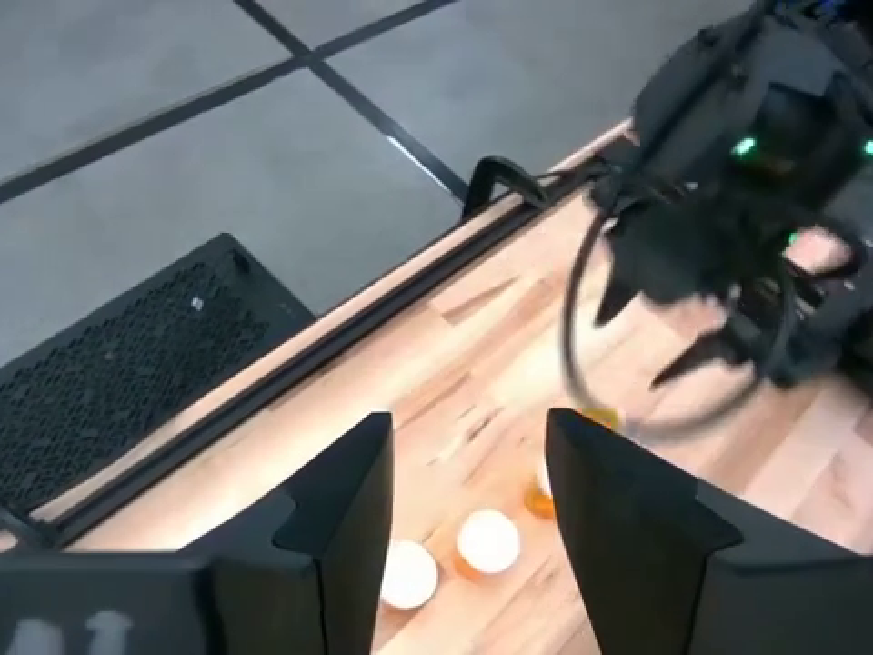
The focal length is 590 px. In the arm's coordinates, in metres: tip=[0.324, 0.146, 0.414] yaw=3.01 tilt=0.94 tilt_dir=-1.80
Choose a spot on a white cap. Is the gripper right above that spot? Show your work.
White cap: at (410, 572)
Spot straight below the gripper: (357, 651)
Offset right in the picture ~ 0.032 m
Offset up in the picture ~ 0.047 m
Picture right, in the arm's axes = (cos(yaw), sin(yaw)) = (cos(3.01), sin(3.01)) = (-0.991, 0.131)
Picture up, in the arm's axes = (-sin(yaw), cos(yaw)) = (-0.131, -0.991)
Move = offset right * picture right + offset up * picture up = 0.032 * (-0.991, 0.131) + 0.047 * (-0.131, -0.991) = (-0.038, -0.042) m
Target = tip + move = (0.324, 0.146) + (-0.038, -0.042) = (0.286, 0.104) m
Length of the move = sqrt((-0.038)**2 + (-0.042)**2) = 0.057 m
Lined up (within 0.02 m)? 0.057 >= 0.02, so no
